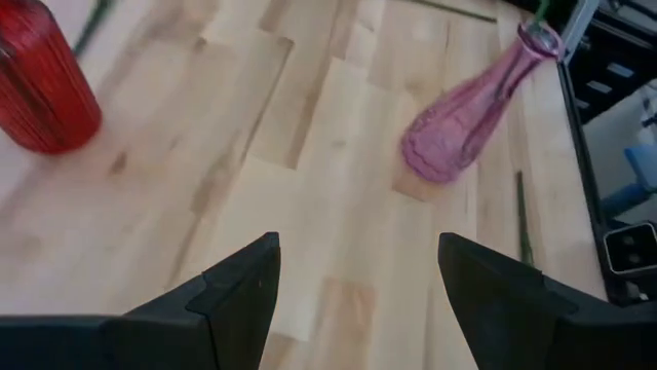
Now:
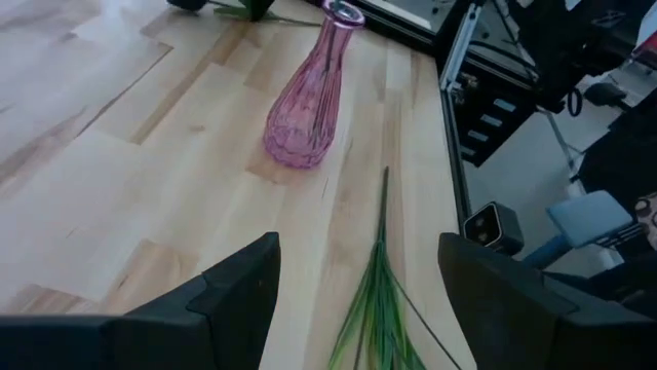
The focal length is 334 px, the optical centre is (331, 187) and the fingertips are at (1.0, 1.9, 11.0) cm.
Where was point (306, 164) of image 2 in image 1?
[449, 178]
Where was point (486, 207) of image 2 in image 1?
[639, 225]
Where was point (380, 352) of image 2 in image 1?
out of view
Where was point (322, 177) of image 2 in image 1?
[462, 189]
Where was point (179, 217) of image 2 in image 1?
[347, 248]
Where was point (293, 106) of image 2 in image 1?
[445, 121]
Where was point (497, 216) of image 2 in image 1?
[655, 238]
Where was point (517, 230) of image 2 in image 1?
out of view
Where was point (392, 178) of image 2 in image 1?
[525, 183]
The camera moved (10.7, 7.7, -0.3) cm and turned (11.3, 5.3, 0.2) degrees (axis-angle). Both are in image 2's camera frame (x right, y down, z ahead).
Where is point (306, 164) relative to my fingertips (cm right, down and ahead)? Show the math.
Same point in image 1: (449, 178)
Lens distortion: small
With the camera's turn undone = (449, 178) rotated by (-11.3, -5.3, -0.2) degrees = (417, 243)
Shift in x = 417 - 306 = 111 px
Pixels from centre = 417 - 331 = 86 px
Depth = (focal length * move right - pixels from centre * move ahead) / shift = (334 * 10.7 - 86 * (-0.3)) / 111 = (3573.8 - (-25.8)) / 111 = 3599.6 / 111 = 32.4 cm
Right of the camera = (x - centre x) * depth / focal length = (306 - 331) * 32.4 / 334 = -2.4 cm
Down from the camera = (y - centre y) * depth / focal length = (164 - 187) * 32.4 / 334 = -2.2 cm
From the fingertips = (right, down, depth) - fingertips = (-2.4, -2.2, 32.4) - (1.0, 1.9, 11.0) = (-3.4, -4.1, 21.4) cm
Would the fingertips close on that exact spot? no
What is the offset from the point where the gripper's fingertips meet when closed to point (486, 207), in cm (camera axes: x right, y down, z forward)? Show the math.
Same point in image 1: (639, 225)
Lens distortion: small
With the camera's turn undone = (639, 225) rotated by (-11.3, -5.3, -0.2) degrees = (597, 287)
Shift in x = 597 - 486 = 111 px
Pixels from centre = 597 - 331 = 266 px
Depth = (focal length * move right - pixels from centre * move ahead) / shift = (334 * 10.7 - 266 * (-0.3)) / 111 = (3573.8 - (-79.8)) / 111 = 3653.6 / 111 = 32.9 cm
Right of the camera = (x - centre x) * depth / focal length = (486 - 331) * 32.9 / 334 = 15.3 cm
Down from the camera = (y - centre y) * depth / focal length = (207 - 187) * 32.9 / 334 = 2.0 cm
From the fingertips = (right, down, depth) - fingertips = (15.3, 2.0, 32.9) - (1.0, 1.9, 11.0) = (14.3, 0.1, 21.9) cm
Would the fingertips close on that exact spot? no
